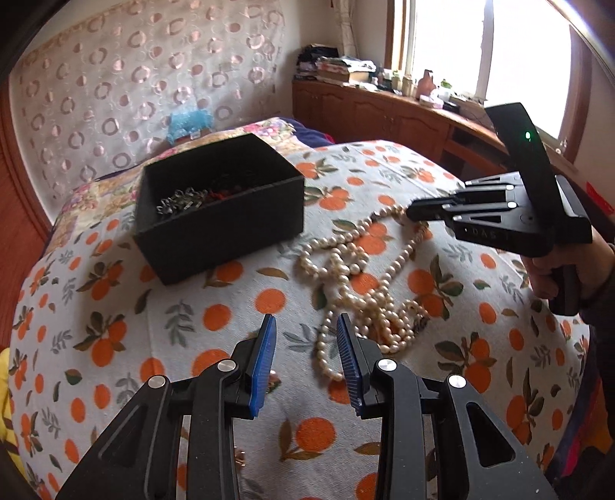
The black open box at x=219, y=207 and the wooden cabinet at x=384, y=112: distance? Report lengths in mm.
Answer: around 1485 millimetres
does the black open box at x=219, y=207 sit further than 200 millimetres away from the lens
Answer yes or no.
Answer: no
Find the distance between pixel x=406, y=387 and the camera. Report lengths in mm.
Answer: around 60 millimetres
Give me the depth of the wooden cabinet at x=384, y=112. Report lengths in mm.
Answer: around 1200 millimetres
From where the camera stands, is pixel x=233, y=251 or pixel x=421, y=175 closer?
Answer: pixel x=233, y=251
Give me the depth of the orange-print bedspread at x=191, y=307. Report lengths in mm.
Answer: around 154 millimetres
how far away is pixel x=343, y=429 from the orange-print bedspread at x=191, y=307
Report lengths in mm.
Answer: around 128 millimetres
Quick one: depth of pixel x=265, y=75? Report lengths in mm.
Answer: around 1544 millimetres
